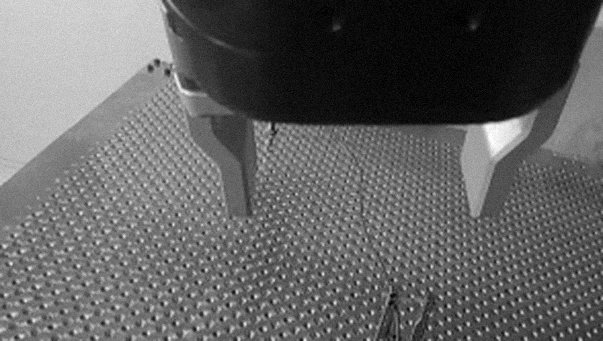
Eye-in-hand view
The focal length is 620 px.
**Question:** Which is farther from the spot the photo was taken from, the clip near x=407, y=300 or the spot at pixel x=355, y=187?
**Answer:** The spot at pixel x=355, y=187

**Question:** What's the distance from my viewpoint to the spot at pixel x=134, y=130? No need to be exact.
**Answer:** Approximately 0.88 m

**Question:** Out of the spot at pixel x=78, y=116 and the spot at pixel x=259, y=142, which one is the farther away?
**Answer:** The spot at pixel x=78, y=116

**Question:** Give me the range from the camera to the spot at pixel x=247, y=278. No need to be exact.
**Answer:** Approximately 0.66 m

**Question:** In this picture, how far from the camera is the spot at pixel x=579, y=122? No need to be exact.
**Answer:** Approximately 1.01 m

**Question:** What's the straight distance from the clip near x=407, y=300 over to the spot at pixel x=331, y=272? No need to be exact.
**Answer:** Approximately 0.09 m

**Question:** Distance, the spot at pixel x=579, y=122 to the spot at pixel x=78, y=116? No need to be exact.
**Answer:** Approximately 1.32 m

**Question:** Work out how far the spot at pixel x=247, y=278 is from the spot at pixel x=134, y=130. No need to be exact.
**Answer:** Approximately 0.33 m

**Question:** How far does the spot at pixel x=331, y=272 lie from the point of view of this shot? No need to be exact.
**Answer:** Approximately 0.69 m

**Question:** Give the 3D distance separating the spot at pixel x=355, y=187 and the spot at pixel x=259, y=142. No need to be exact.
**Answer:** Approximately 0.16 m

